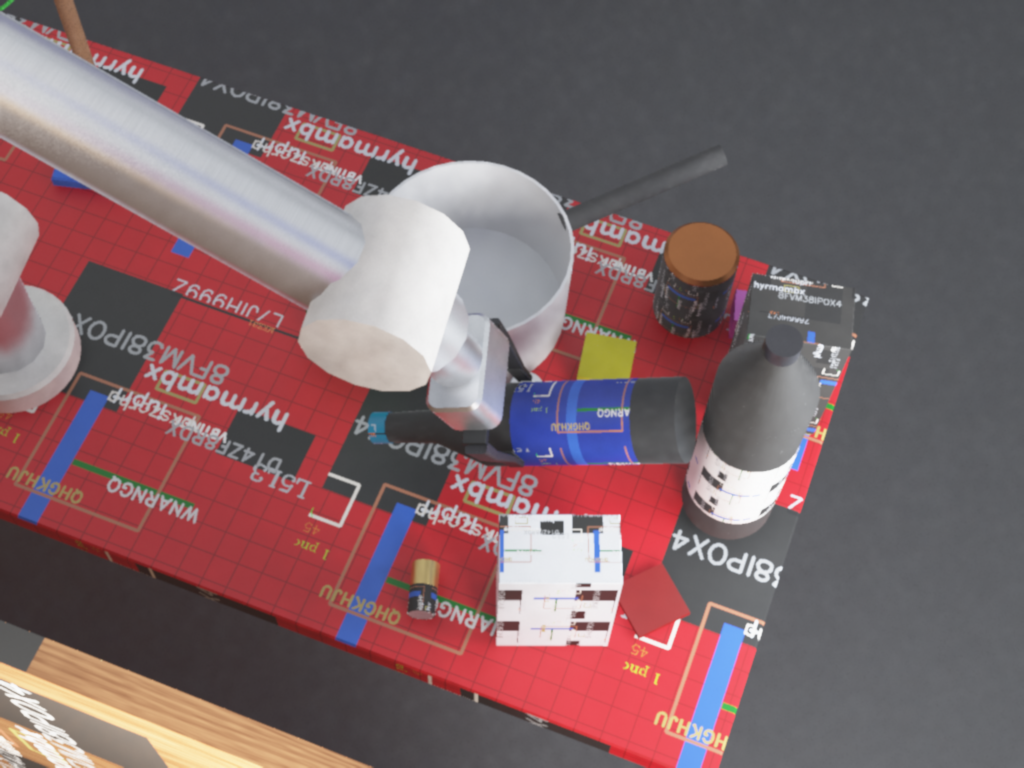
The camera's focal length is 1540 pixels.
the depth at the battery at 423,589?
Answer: 1.4 m
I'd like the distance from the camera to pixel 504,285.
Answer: 1.6 m
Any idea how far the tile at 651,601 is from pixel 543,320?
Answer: 0.3 m
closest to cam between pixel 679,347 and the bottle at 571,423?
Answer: the bottle at 571,423
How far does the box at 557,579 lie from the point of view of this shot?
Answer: 1.3 m
